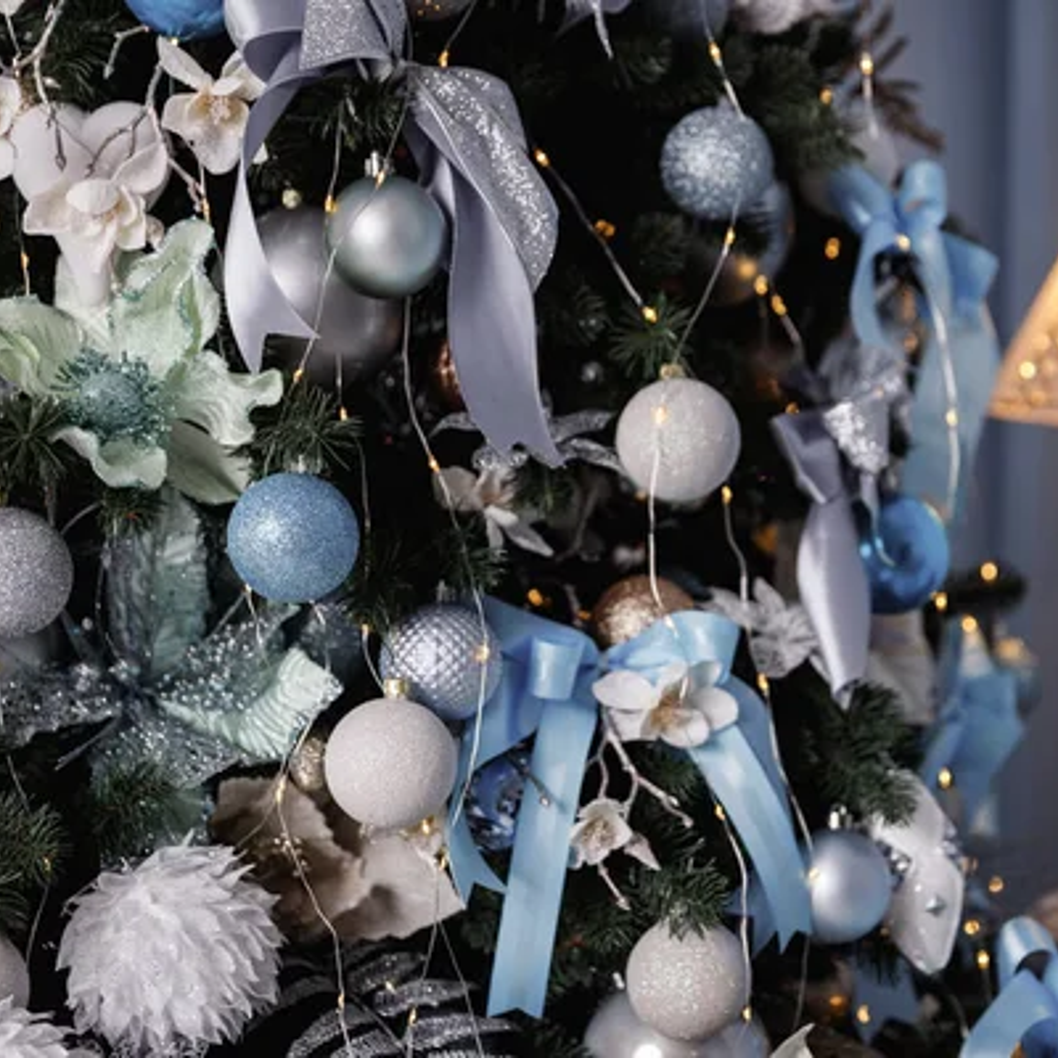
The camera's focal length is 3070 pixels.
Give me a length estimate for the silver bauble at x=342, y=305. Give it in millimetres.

approx. 91 millimetres

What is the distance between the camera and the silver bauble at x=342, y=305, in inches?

approx. 58.5 inches

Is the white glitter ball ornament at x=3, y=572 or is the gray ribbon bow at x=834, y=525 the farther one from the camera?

the gray ribbon bow

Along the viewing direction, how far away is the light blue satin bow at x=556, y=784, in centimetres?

approx. 153.5 centimetres

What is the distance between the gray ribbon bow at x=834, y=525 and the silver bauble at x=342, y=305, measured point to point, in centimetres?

approx. 30.7 centimetres

